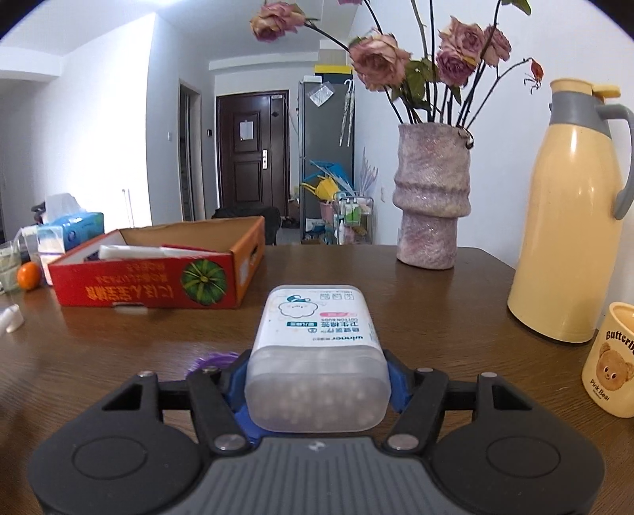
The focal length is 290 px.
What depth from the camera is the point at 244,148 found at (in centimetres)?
420.2

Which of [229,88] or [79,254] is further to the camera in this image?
[229,88]

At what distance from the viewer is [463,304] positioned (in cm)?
35.3

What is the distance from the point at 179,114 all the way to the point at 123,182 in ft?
3.997

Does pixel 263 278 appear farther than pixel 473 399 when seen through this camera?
Yes

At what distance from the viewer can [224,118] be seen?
3.971 metres

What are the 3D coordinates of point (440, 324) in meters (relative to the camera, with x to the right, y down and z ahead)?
(0.137, 0.044, 0.309)

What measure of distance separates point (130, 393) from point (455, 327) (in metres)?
0.312

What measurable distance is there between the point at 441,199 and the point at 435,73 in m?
0.199

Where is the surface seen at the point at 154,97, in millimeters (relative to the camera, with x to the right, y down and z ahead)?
(-1617, -1860, 2130)

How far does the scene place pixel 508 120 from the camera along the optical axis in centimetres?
51.5

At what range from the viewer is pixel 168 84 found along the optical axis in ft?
7.660

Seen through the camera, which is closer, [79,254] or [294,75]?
[79,254]

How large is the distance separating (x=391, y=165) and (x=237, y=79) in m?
3.745

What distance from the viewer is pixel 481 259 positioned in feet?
1.741

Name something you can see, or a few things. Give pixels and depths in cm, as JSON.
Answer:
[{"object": "frosted rounded cotton-bud box", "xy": [317, 356], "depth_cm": 11.1}]

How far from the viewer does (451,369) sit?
23.9 centimetres

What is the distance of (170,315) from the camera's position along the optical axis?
326 millimetres
